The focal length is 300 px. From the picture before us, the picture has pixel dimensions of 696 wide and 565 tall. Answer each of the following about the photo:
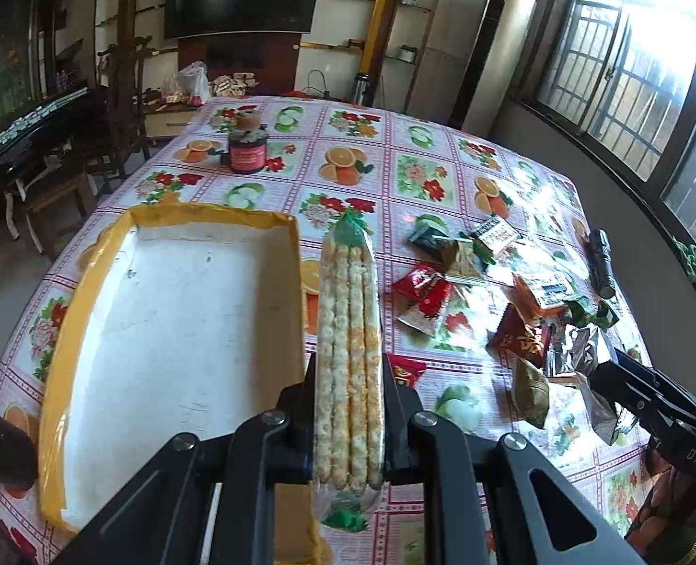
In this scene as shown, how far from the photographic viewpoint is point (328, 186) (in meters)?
0.39

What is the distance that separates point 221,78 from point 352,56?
100.7 cm

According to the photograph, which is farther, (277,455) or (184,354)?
(184,354)

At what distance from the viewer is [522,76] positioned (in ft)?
4.73

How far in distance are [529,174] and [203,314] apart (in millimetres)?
603

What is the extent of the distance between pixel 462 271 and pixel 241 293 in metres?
0.21

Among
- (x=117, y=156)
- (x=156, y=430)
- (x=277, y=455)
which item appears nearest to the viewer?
(x=277, y=455)

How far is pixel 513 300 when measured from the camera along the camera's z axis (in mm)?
306

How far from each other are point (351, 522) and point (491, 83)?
2.21 m

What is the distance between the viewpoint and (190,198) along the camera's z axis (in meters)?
0.32

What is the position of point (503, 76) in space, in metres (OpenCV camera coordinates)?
(1.054, -1.408, 1.438)

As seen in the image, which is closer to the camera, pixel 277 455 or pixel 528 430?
pixel 277 455

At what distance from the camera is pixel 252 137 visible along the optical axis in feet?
1.13

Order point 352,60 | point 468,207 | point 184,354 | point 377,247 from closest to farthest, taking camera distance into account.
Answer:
point 184,354 → point 377,247 → point 468,207 → point 352,60

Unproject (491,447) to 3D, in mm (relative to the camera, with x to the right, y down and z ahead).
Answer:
(39, 44, 64)

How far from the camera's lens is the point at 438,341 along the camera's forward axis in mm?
253

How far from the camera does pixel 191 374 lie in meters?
0.19

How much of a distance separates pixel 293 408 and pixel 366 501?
1.34 inches

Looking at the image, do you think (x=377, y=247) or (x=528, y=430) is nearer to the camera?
(x=528, y=430)

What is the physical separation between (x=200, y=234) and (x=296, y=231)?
0.10 m

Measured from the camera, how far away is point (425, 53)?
157.8 cm

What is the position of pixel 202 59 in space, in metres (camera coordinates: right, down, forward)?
(-1.170, -1.818, 1.656)

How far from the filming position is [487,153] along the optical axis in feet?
1.61
